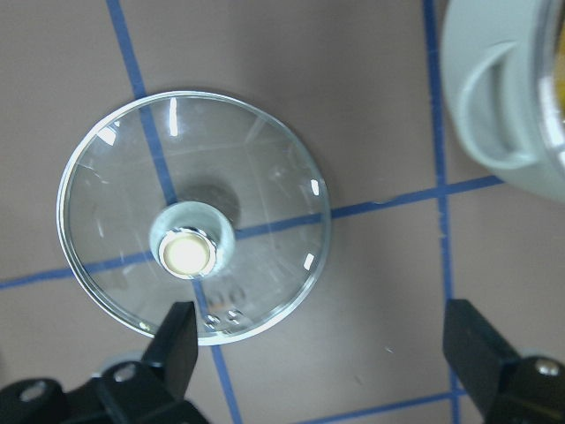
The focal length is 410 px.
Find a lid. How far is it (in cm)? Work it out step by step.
Position in the image: (192, 199)
Endpoints: (59, 192), (329, 240)
Apparent size = √((329 − 59)² + (240 − 192)²) = 274 px
Real size ≈ 23.7 cm
Distance = focal length × real size / apparent size = 410 × 23.7 / 274 = 35.5 cm
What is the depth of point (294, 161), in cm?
35.6
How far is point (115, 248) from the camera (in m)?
0.369
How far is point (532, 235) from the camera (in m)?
0.397
